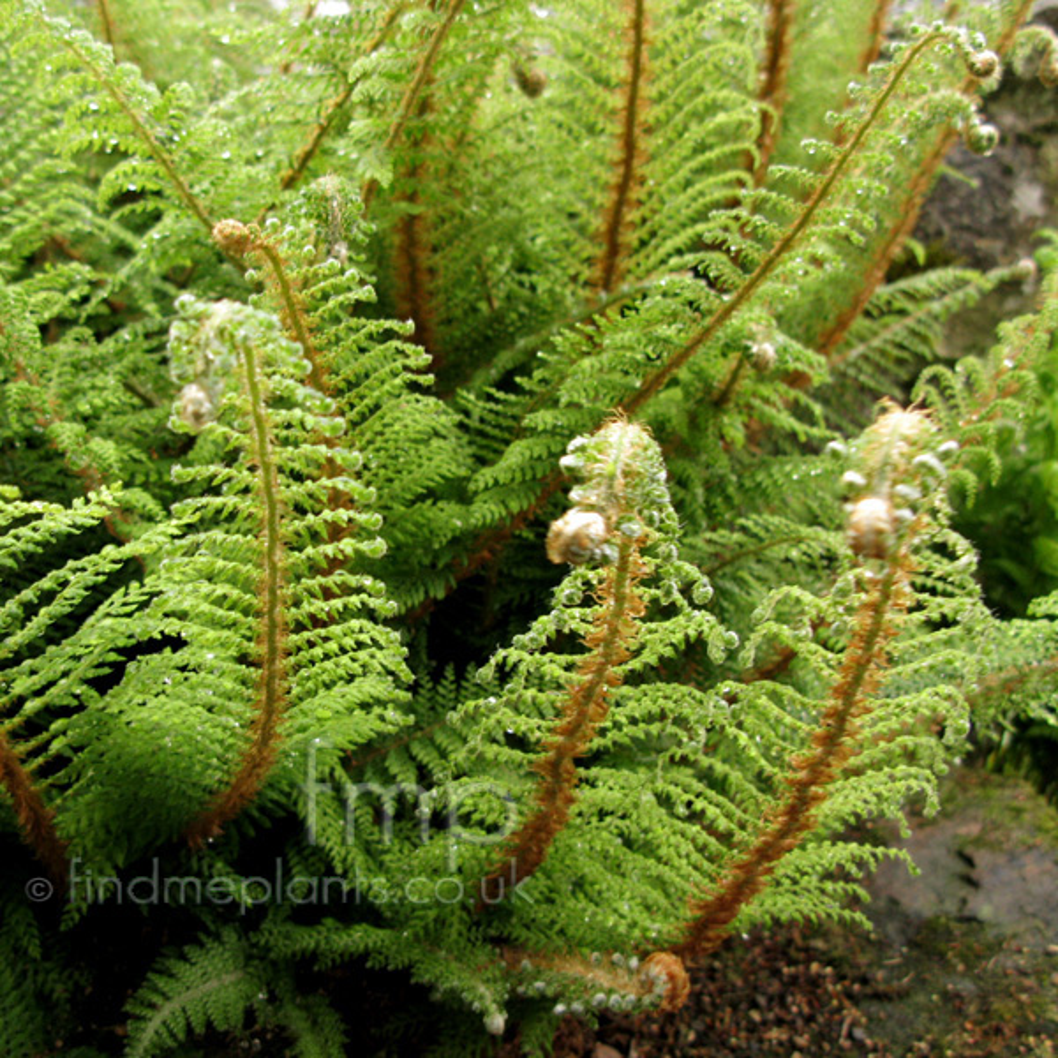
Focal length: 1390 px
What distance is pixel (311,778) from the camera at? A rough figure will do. 803 mm
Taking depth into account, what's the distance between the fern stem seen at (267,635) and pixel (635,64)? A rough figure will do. 476 mm
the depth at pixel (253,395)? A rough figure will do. 622 mm
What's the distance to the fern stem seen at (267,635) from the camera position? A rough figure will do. 700 mm
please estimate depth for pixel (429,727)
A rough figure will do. 878 mm
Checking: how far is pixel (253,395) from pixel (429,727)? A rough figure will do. 322 mm
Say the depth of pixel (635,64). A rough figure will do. 930 mm
